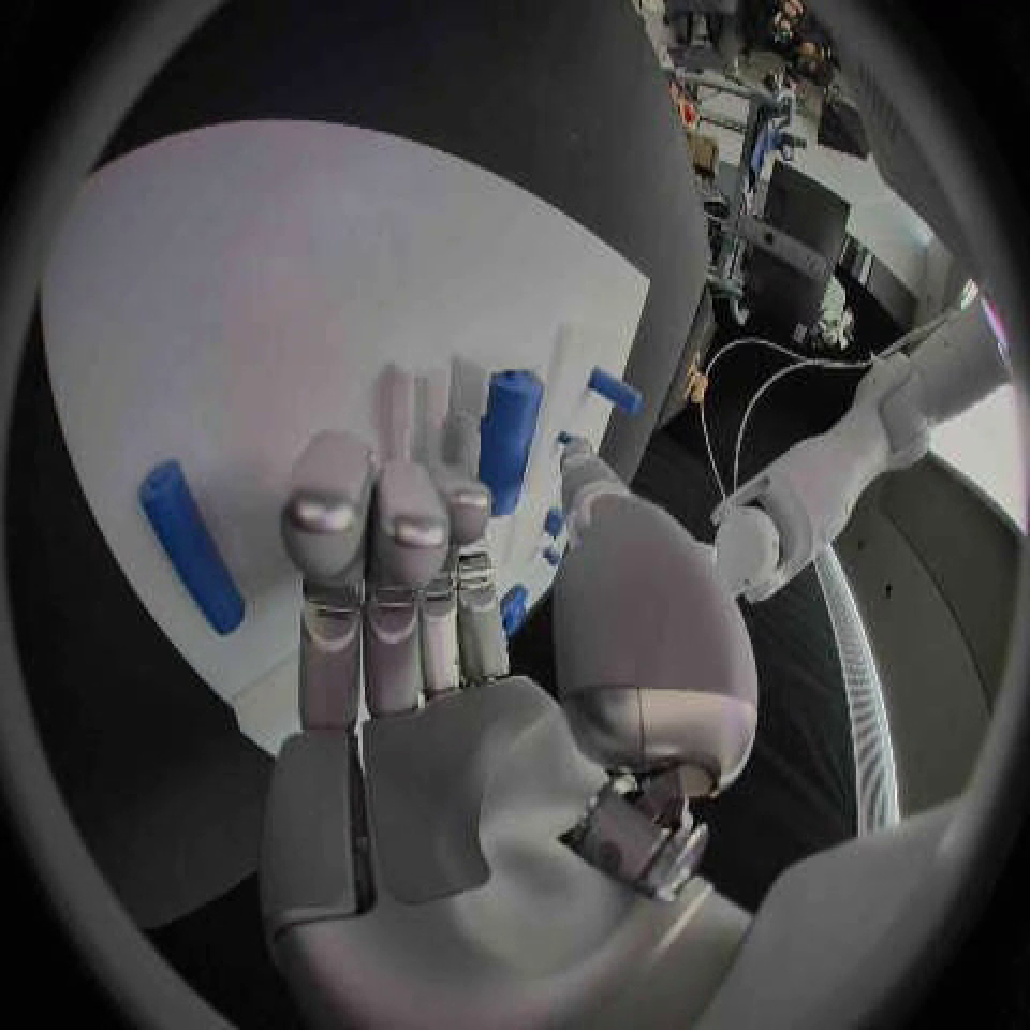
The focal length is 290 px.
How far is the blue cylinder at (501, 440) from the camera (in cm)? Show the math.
True span ≈ 2.2 cm
Edges: (482, 436), (528, 447)
Span in the image = √((528 - 482)² + (447 - 436)²) = 47 px
Distance = focal length × true span / span in the image = 290 × 2.2 / 47 = 13.6 cm
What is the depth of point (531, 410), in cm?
12.5
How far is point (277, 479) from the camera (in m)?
0.08
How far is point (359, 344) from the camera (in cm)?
8.4
